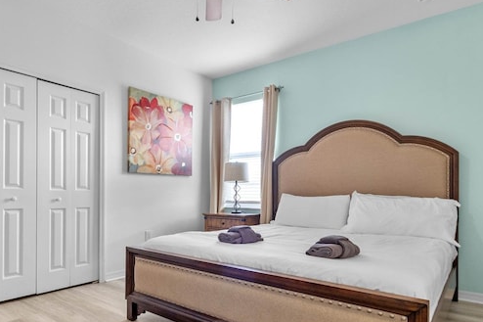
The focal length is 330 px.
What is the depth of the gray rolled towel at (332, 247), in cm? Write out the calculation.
Endpoints: (305, 251), (360, 251)
Physical size ≈ 30.1 cm
Apparent size = 360 - 305 = 55 px
Depth = focal length × physical size / apparent size = 330 × 30.1 / 55 = 180.6 cm
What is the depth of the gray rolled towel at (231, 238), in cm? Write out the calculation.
Endpoints: (217, 237), (241, 239)
Physical size ≈ 16.6 cm
Apparent size = √((241 - 217)² + (239 - 237)²) = 24 px
Depth = focal length × physical size / apparent size = 330 × 16.6 / 24 = 228.3 cm
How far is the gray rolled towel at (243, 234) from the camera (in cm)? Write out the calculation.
Endpoints: (227, 231), (263, 239)
Physical size ≈ 25.8 cm
Apparent size = √((263 - 227)² + (239 - 231)²) = 37 px
Depth = focal length × physical size / apparent size = 330 × 25.8 / 37 = 230.1 cm
